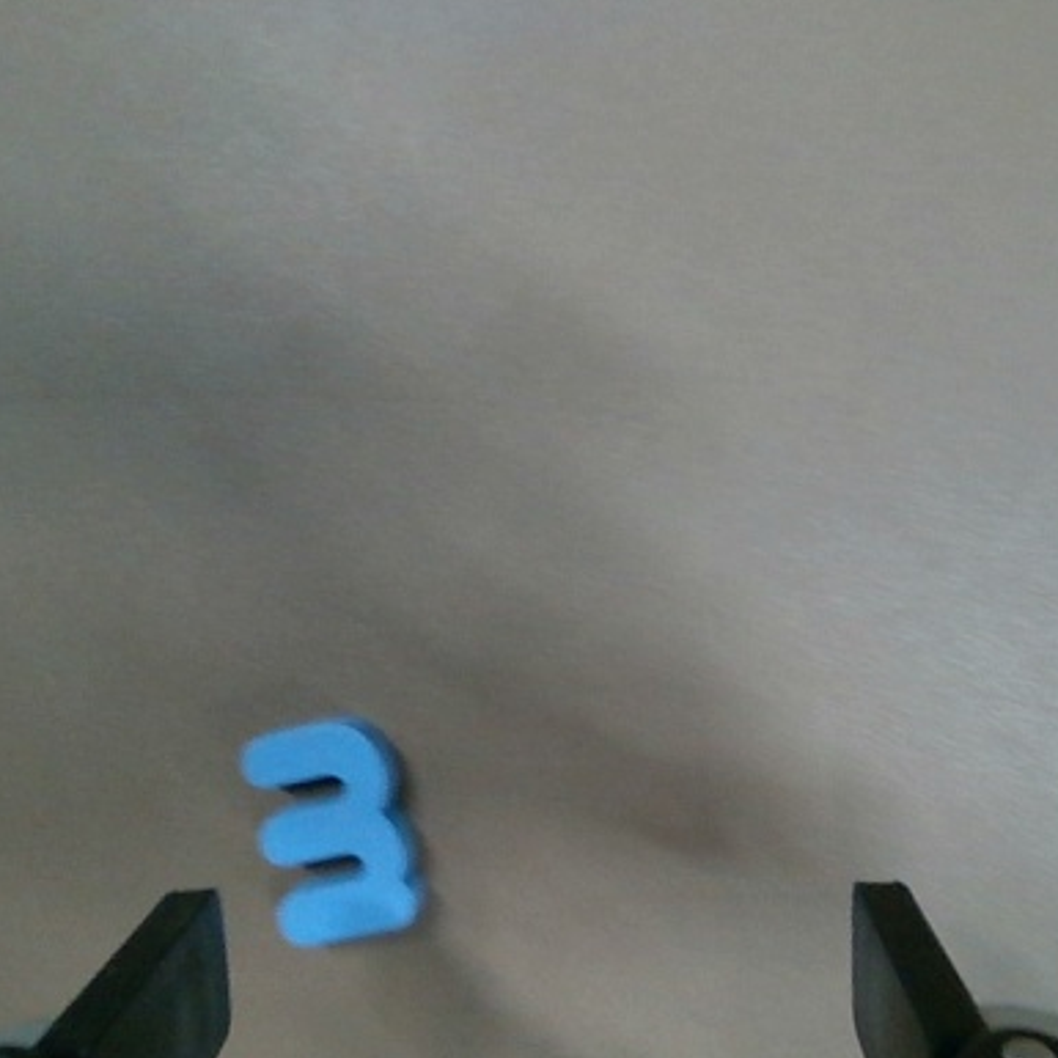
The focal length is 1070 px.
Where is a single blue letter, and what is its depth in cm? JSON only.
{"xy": [333, 828], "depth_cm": 17.9}
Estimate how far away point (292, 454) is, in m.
0.190
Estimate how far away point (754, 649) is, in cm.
18.4
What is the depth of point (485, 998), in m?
0.186
